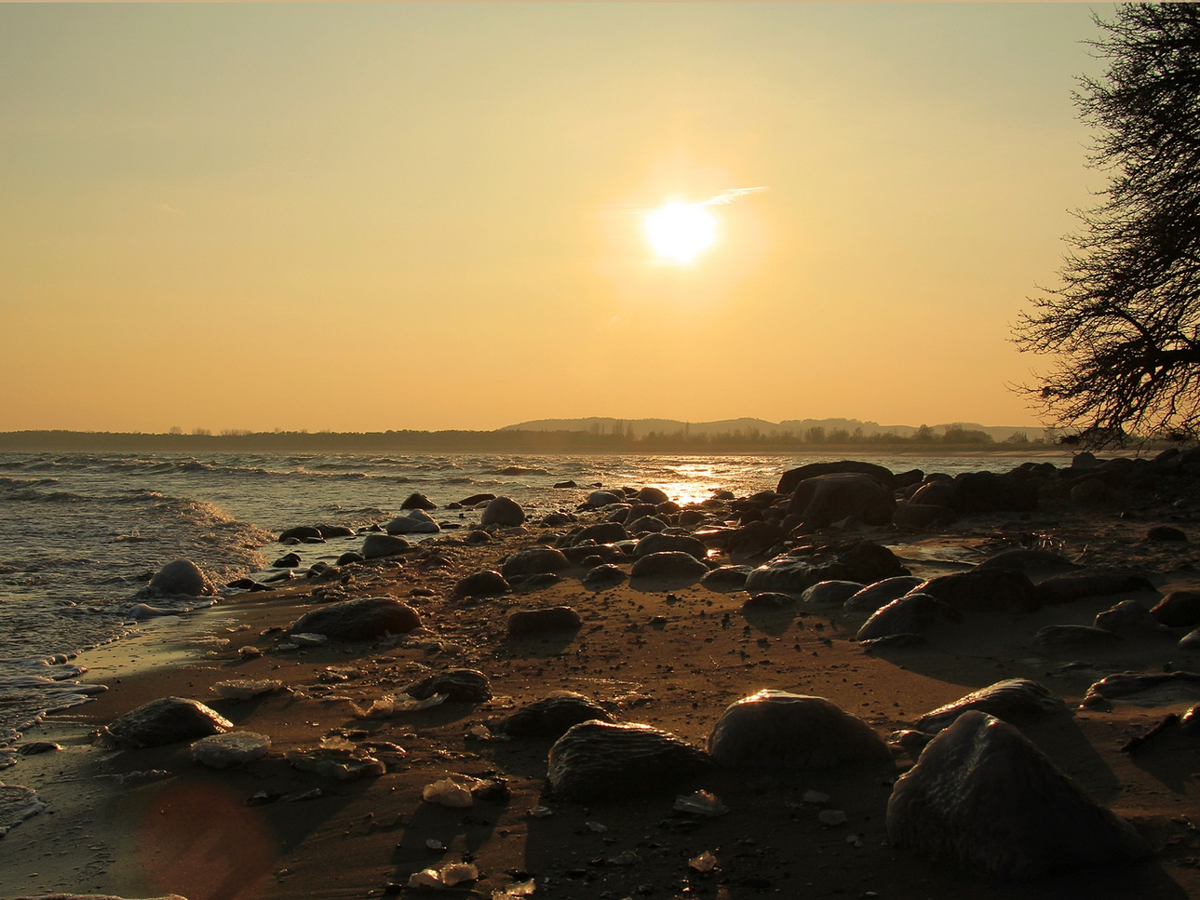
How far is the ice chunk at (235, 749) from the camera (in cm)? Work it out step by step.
Edges: (193, 757), (270, 741)
True span ≈ 36.6 cm
Span in the image = √((270 - 193)² + (757 - 741)²) = 79 px
Focal length ≈ 830 px
Depth = focal length · true span / span in the image = 830 · 36.6 / 79 = 384.5 cm
